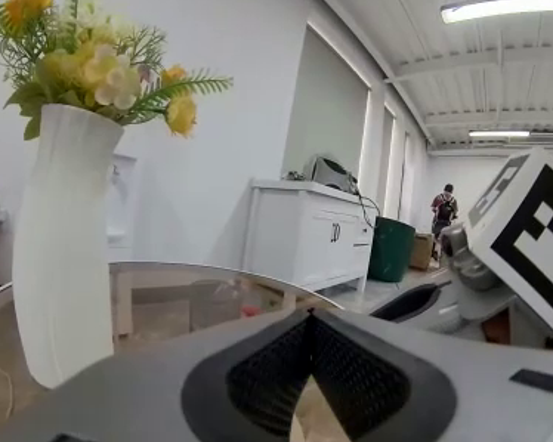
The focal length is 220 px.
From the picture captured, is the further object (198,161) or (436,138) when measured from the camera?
(436,138)

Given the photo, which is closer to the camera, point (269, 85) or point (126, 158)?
point (126, 158)

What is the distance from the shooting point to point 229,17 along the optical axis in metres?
1.184

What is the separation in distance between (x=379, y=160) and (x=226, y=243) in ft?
8.311

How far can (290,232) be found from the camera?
127.0cm

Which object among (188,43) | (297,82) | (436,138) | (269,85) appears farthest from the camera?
(436,138)

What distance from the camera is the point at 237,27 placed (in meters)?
1.238

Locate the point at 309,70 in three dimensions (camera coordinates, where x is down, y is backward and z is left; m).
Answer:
(-1.466, -1.858, -0.292)

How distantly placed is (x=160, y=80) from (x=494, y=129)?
16.738ft

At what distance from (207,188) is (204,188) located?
2.0cm

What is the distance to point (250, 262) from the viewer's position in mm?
1527

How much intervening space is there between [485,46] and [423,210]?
3673 millimetres

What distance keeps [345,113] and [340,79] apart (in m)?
0.414

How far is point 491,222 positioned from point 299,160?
1938 mm

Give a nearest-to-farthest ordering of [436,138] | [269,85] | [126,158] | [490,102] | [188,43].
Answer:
[126,158], [188,43], [269,85], [490,102], [436,138]

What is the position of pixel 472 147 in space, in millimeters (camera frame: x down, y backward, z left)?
(-1561, -3629, -4309)

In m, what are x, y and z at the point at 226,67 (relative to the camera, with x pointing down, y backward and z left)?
(-1.001, -1.270, 0.356)

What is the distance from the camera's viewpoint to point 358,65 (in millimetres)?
2280

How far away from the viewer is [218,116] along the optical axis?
130.5 centimetres

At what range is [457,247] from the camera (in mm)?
121

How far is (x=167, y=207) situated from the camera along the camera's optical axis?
3.964 feet

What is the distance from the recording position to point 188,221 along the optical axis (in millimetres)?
1298

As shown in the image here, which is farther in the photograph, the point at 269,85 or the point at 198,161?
the point at 269,85
